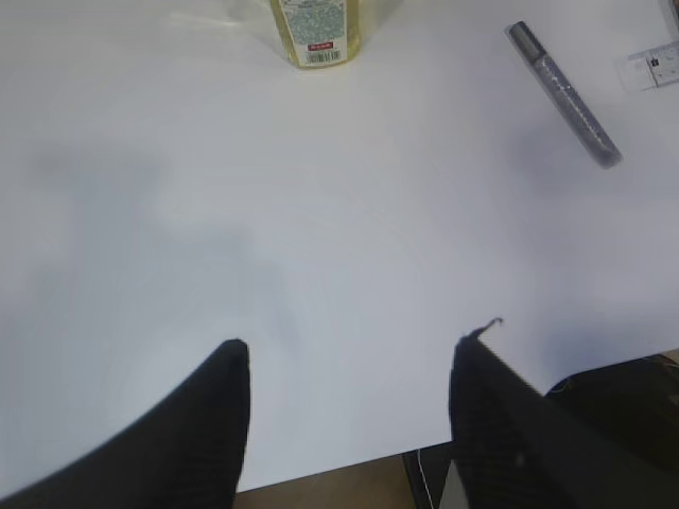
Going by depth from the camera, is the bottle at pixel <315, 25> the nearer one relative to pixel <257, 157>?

yes

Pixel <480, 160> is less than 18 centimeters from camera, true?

no

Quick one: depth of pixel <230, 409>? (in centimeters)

10.1

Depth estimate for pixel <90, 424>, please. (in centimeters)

38.0

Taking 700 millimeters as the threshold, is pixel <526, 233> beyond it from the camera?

no

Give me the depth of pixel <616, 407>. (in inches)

14.5

